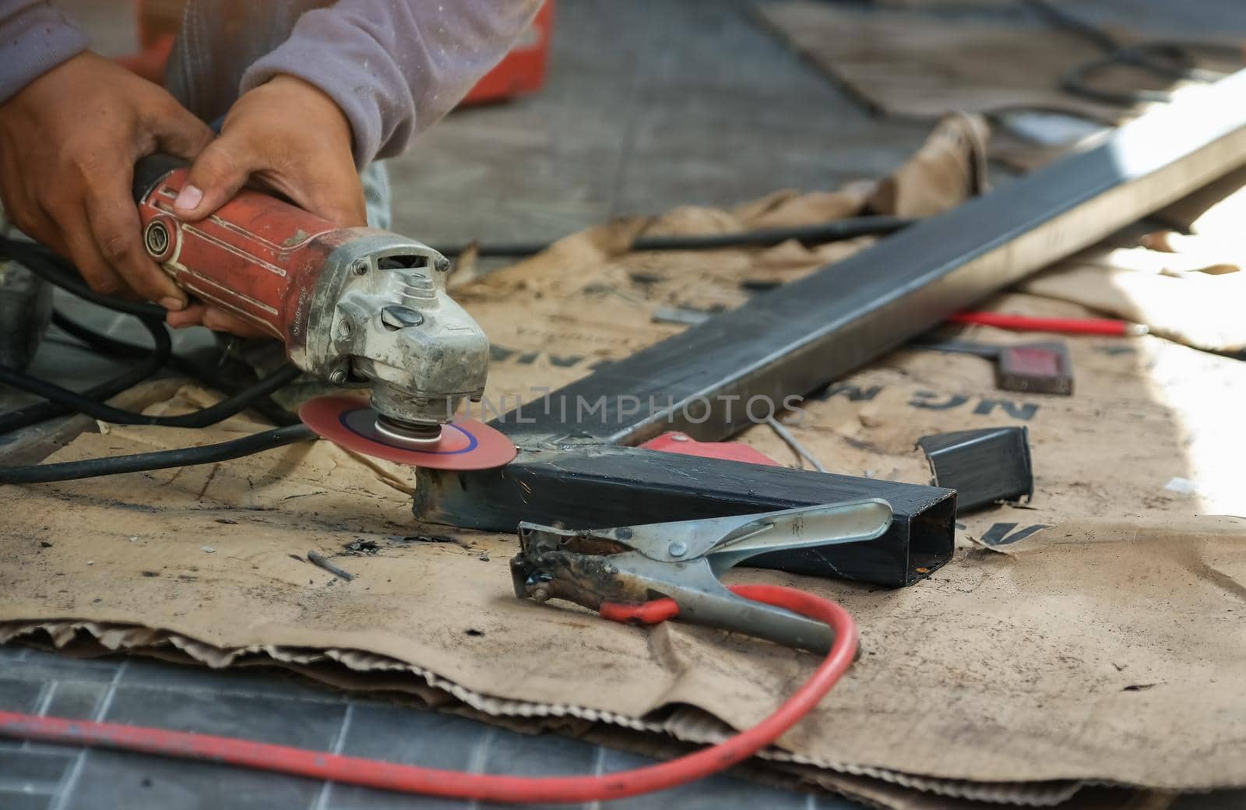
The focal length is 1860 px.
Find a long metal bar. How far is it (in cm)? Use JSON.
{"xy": [691, 496], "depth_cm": 87.3}
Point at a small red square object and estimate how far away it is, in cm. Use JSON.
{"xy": [708, 449], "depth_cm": 97.6}
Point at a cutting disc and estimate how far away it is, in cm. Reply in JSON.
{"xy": [379, 445], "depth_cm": 88.0}
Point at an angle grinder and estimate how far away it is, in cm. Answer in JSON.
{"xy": [336, 315], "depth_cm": 85.3}
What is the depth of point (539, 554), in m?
0.839
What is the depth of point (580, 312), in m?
1.283
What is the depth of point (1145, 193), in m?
1.328
